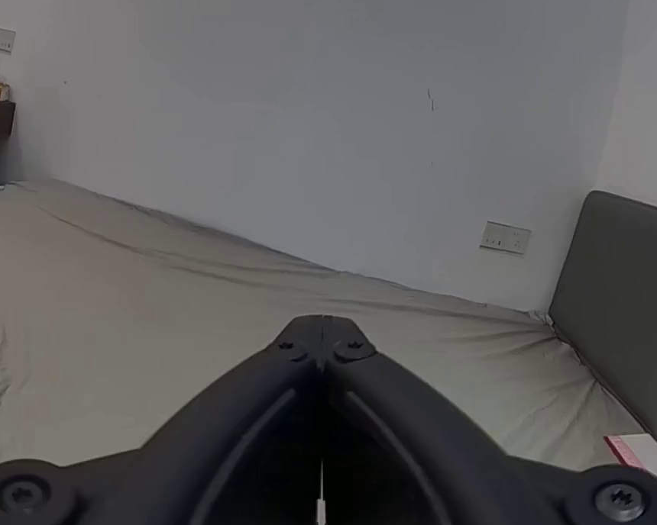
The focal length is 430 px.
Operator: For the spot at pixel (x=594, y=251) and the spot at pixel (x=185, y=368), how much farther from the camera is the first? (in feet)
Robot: Something like 1.4ft.
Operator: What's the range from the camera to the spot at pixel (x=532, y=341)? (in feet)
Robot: Depth: 4.2ft.
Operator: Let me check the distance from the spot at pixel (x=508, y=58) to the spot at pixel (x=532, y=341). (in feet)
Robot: roughly 3.1ft
